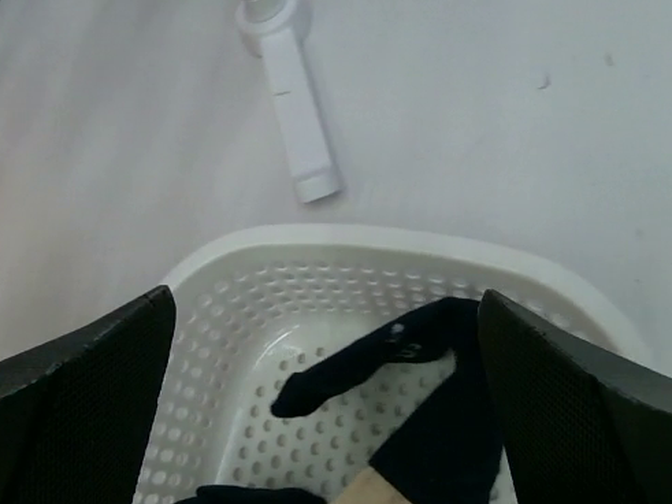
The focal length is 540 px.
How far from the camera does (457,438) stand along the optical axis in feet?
0.771

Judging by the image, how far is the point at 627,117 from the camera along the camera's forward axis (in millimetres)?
328

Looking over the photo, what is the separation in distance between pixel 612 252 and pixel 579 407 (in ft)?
0.789

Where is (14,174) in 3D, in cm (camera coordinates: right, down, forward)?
(-28.7, -6.9, 47.3)

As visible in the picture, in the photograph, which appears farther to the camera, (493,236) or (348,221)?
(348,221)

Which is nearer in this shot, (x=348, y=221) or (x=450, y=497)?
(x=450, y=497)

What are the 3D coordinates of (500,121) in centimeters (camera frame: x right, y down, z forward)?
(10.9, -8.7, 35.3)

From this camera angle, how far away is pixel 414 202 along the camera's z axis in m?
0.347

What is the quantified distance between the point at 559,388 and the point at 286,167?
0.312m

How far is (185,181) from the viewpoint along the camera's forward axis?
411 millimetres

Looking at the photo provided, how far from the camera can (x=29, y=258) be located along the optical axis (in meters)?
0.427

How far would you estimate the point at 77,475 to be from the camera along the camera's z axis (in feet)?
0.309

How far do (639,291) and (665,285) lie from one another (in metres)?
0.013

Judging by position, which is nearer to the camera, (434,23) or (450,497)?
(450,497)

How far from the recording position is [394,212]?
0.348 metres

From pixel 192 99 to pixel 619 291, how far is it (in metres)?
0.348

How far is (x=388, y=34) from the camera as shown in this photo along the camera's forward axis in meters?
0.410
